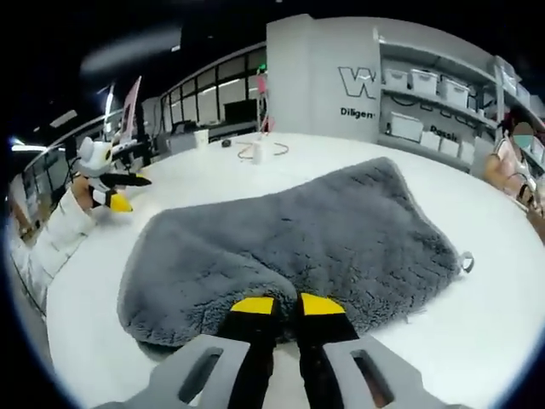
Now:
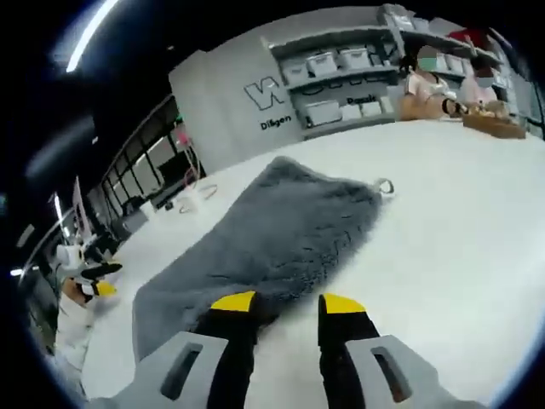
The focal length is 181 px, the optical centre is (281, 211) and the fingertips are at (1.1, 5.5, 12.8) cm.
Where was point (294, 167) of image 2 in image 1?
[397, 181]
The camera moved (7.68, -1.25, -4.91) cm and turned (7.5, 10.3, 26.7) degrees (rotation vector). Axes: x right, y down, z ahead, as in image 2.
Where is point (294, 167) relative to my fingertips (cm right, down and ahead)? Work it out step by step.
Same point in image 1: (397, 181)
Lens distortion: too large to triangulate
Estimated depth ≈ 26.6 cm
Right of the camera ≈ 1.9 cm
Down from the camera ≈ -6.7 cm
From the fingertips = (right, down, depth) - fingertips = (1.9, -6.7, 26.6) - (1.1, 5.5, 12.8) = (0.8, -12.2, 13.8) cm
Between the fingers? no
